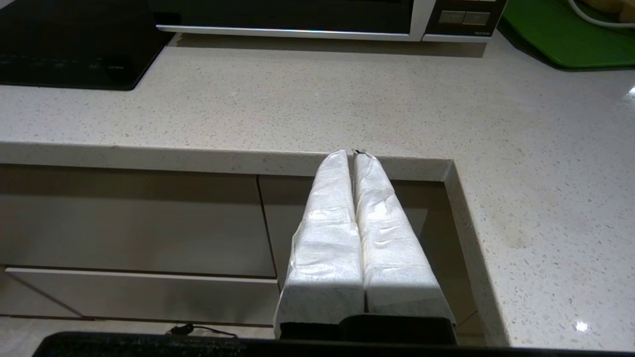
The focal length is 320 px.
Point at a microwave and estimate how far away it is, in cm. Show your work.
Location: (384, 20)
Edges: (155, 21), (498, 21)
Span in pixels = 498 - 155 = 343 px
True span: about 47.4 cm
Distance from the camera = focal length * true span / span in pixels = 320 * 47.4 / 343 = 44.2 cm
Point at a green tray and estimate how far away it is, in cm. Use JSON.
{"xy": [583, 46], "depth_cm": 48.7}
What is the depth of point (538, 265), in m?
0.265
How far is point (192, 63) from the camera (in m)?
0.453
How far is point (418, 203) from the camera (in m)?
0.398
